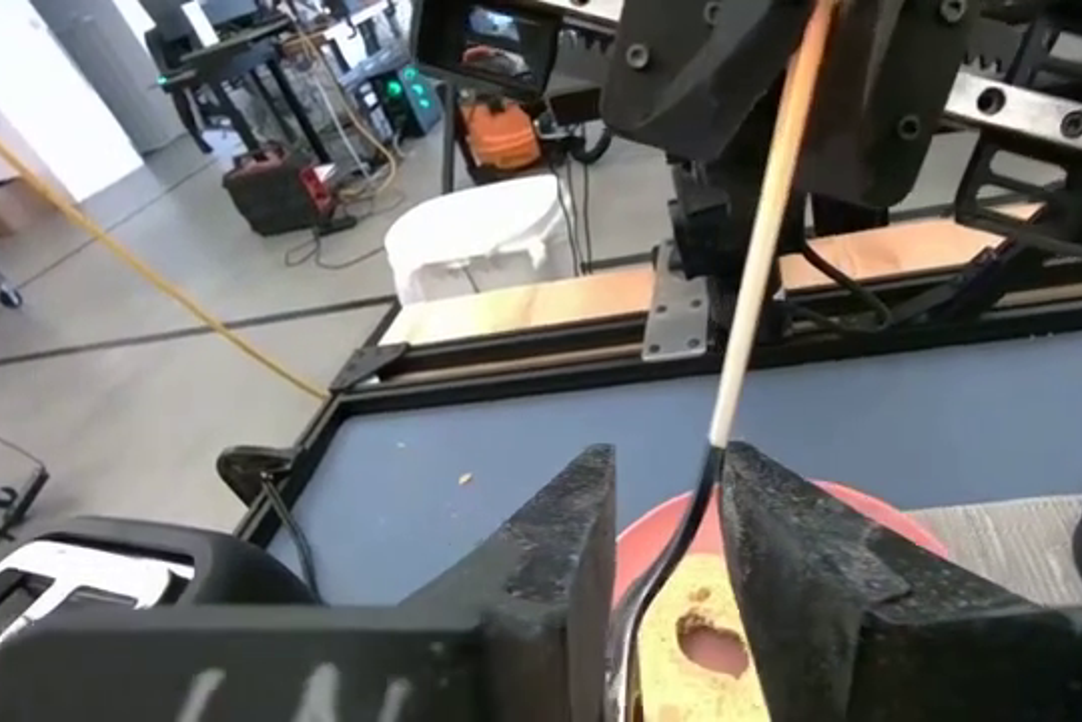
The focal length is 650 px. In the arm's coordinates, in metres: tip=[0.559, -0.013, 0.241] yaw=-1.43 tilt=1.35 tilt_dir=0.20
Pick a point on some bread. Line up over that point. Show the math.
Bread: at (694, 614)
Where the gripper would land: below the picture
Error right in the picture ≈ -0.026 m
Error up in the picture ≈ 0.123 m
Picture right, in the arm's axes = (cos(yaw), sin(yaw)) = (cos(-1.43), sin(-1.43)) = (0.140, -0.990)
Picture up, in the arm's axes = (-sin(yaw), cos(yaw)) = (0.990, 0.140)
Move = error right * picture right + error up * picture up = -0.026 * (0.140, -0.990) + 0.123 * (0.990, 0.140) = (0.118, 0.043) m
Target = tip + move = (0.559, -0.013) + (0.118, 0.043) = (0.677, 0.030) m
Length of the move = sqrt(0.118^2 + 0.043^2) = 0.126 m
Already lined up (within 0.02 m)? 0.126 >= 0.02, so no
